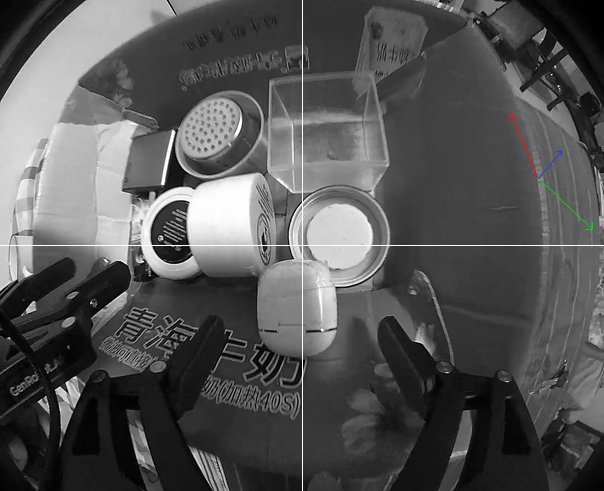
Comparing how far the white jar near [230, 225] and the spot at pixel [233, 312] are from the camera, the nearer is the white jar near [230, 225].
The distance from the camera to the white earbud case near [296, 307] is 12.0 cm.
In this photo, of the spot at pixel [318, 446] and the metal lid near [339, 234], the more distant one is the metal lid near [339, 234].
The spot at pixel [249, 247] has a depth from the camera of 11.9 cm.
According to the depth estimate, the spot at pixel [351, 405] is 10.0 cm from the camera.
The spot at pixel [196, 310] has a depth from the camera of 16.3 cm.
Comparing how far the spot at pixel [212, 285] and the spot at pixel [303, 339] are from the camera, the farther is the spot at pixel [212, 285].
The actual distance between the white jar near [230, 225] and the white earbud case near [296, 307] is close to 5.4 cm.
